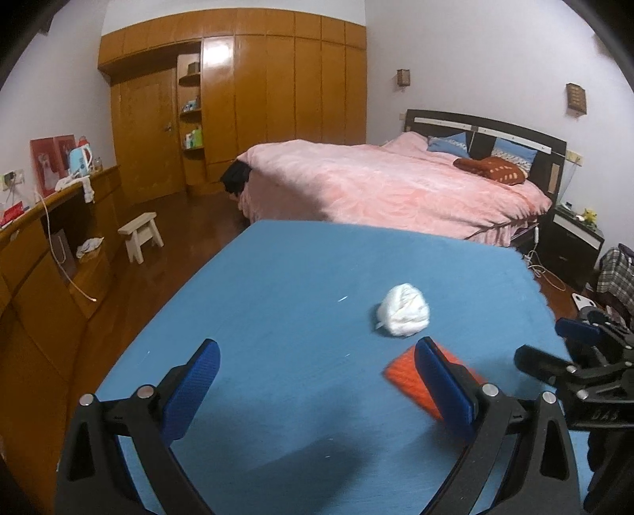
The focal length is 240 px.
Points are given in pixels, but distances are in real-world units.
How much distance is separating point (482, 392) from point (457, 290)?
28.7 cm

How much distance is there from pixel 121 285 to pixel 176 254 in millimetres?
449

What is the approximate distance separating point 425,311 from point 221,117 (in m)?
2.955

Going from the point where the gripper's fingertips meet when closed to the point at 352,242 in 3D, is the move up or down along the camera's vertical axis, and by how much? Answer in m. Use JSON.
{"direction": "up", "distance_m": 0.085}

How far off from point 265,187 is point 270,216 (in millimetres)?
156

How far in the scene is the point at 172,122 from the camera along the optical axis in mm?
2349

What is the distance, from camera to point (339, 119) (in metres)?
2.899

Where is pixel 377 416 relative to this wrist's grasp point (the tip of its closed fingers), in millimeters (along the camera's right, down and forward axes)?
(50, 86, 40)

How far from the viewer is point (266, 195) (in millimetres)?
1117

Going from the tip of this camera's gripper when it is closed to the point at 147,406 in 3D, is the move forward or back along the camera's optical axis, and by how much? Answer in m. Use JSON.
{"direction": "back", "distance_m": 0.076}

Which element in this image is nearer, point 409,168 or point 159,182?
point 409,168

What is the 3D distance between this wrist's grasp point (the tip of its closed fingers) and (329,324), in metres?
0.136

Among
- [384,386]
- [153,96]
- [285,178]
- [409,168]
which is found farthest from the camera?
[153,96]

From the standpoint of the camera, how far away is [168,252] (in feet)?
4.772

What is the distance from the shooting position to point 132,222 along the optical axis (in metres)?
1.304

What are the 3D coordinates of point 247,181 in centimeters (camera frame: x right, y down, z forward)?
(-45.5, -58.2, 147.9)

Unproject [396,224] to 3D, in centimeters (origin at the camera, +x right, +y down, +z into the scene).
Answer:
(19.8, -11.3, 57.8)

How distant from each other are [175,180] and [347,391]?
3.516 metres

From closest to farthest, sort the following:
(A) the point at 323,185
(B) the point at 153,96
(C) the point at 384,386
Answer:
(C) the point at 384,386, (A) the point at 323,185, (B) the point at 153,96

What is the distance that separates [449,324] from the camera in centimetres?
25.4

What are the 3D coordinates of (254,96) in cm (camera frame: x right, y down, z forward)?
(-74.4, -205.5, 226.6)

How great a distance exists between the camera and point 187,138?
7.483ft

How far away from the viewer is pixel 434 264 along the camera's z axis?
1.207 ft

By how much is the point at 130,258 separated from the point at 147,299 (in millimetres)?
558

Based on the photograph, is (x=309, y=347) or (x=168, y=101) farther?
(x=168, y=101)

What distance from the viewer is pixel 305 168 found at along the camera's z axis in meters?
0.766

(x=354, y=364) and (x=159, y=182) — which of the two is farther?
(x=159, y=182)
